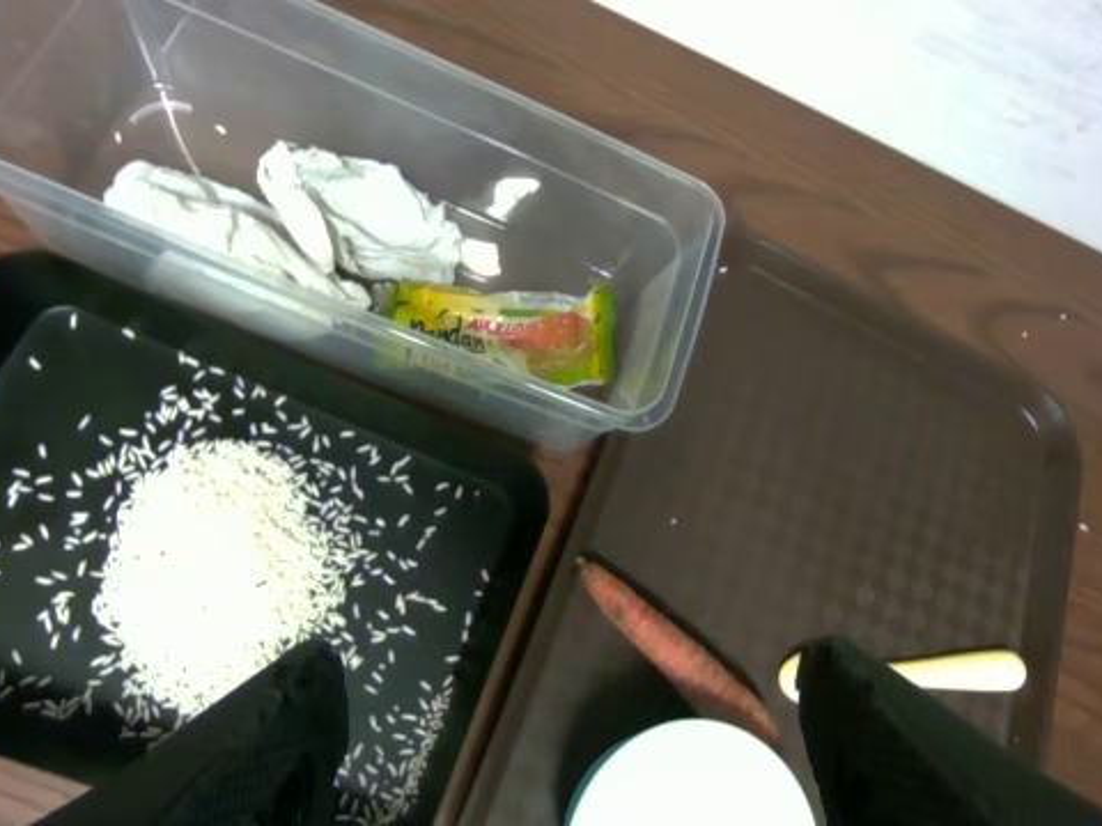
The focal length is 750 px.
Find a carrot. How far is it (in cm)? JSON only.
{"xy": [692, 668], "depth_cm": 36.8}
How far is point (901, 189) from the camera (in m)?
0.529
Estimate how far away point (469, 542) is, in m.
0.377
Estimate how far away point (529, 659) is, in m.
0.369
